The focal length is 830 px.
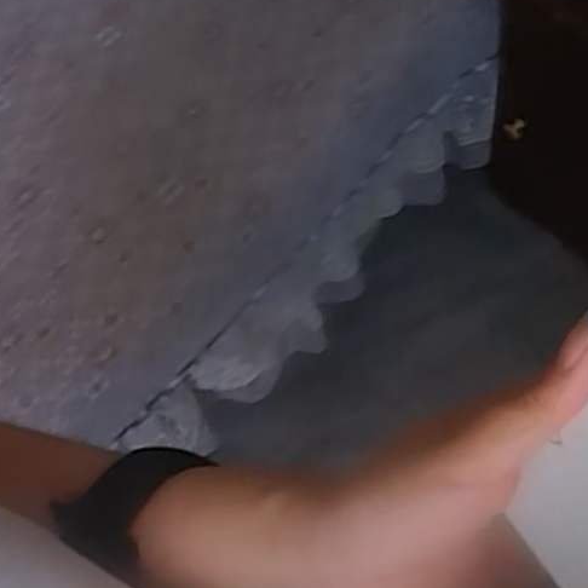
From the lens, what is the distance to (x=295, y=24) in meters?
0.980

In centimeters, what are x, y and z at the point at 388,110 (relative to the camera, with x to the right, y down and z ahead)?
(11.6, -22.1, 100.2)

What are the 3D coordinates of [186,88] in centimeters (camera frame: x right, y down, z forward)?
(-11.8, -23.4, 98.4)

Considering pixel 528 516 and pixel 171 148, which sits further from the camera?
pixel 171 148

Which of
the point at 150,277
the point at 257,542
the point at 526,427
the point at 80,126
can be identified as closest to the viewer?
the point at 526,427

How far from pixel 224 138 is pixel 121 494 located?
2.204 ft

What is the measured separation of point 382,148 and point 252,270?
0.235 meters

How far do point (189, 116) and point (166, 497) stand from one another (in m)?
0.728

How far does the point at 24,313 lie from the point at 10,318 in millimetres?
15

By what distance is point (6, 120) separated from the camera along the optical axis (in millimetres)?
992

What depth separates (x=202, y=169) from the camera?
93.5cm

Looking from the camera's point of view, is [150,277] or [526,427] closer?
[526,427]

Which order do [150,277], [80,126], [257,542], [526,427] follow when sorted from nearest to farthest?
[526,427] < [257,542] < [150,277] < [80,126]

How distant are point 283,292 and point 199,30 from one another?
32.9 centimetres

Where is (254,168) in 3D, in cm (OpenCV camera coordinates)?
(-3.9, -13.5, 91.9)

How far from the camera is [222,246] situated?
908 mm

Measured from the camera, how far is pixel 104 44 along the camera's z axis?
103.7 centimetres

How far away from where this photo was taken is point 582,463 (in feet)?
0.736

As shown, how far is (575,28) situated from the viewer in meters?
1.053

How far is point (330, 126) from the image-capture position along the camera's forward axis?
920 mm

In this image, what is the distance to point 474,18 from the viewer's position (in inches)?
38.65

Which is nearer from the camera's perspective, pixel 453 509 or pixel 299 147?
pixel 453 509

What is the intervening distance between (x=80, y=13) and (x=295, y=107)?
0.324 m
